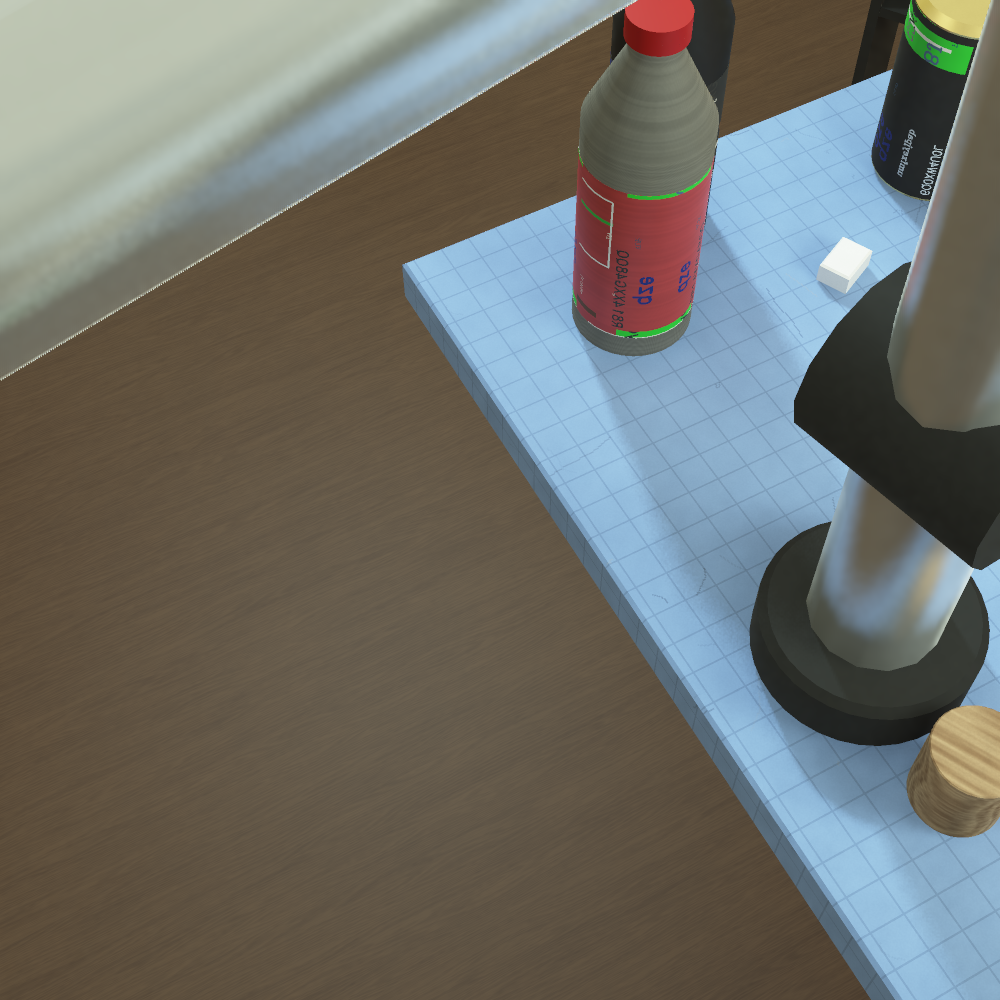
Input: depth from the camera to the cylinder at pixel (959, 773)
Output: 61.1 centimetres
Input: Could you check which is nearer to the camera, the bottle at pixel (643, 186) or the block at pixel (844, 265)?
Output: the bottle
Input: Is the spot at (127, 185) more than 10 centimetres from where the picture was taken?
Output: yes
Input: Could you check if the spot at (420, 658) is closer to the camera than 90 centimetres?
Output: no
